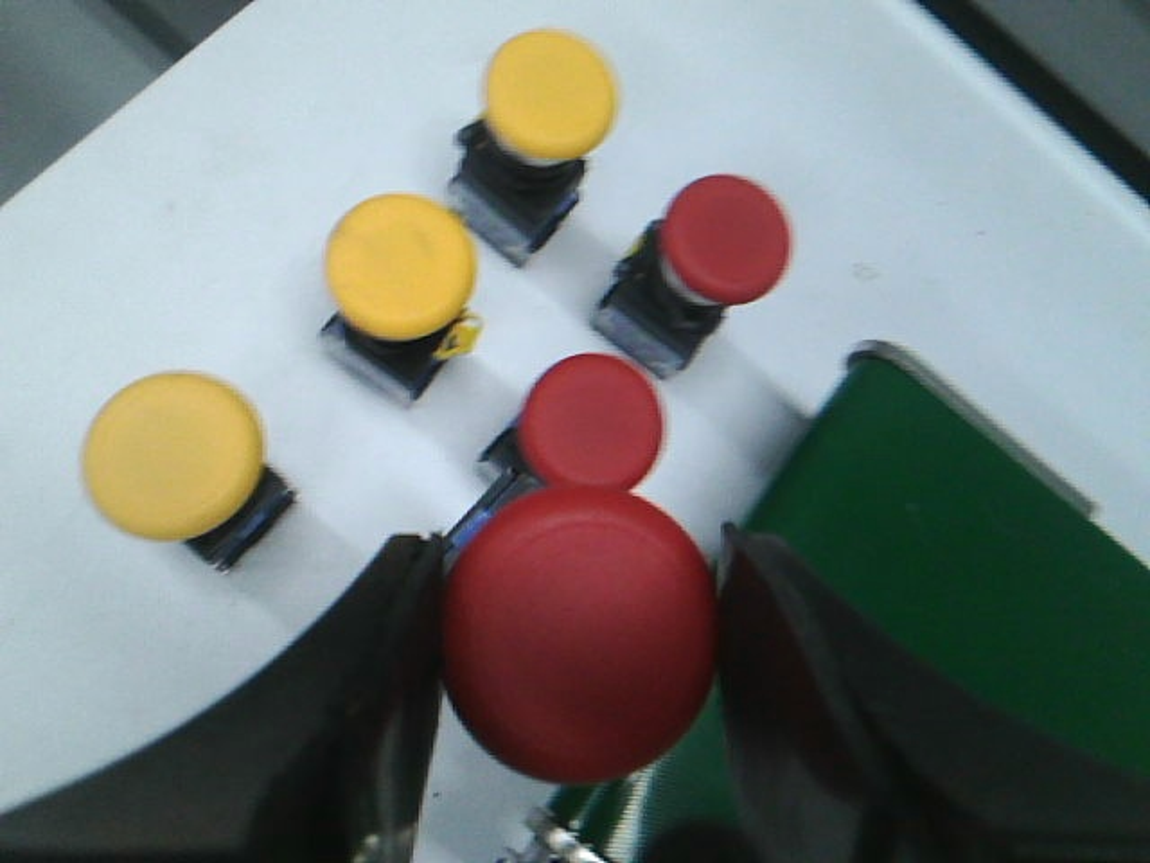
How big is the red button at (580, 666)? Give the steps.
Actual span ≈ 3.6 cm
Edges: (580, 488), (580, 782)
Span in pixels = 782 - 488 = 294 px
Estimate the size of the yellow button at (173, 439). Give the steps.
Actual span ≈ 3.8 cm
Edges: (173, 373), (173, 540)
Span in pixels = 540 - 373 = 167 px
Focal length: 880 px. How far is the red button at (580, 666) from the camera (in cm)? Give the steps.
Distance from the camera = focal length · actual span / span in pixels = 880 · 3.6 / 294 = 10.8 cm
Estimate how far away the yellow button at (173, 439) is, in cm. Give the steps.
Distance from the camera = focal length · actual span / span in pixels = 880 · 3.8 / 167 = 20.0 cm
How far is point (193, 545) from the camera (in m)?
0.234
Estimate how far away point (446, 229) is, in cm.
22.8
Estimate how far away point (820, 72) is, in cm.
36.0
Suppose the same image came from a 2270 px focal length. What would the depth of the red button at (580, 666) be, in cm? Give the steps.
Distance from the camera = focal length · actual span / span in pixels = 2270 · 3.6 / 294 = 27.8 cm
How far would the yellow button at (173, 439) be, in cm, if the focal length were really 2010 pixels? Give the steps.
Distance from the camera = focal length · actual span / span in pixels = 2010 · 3.8 / 167 = 45.7 cm
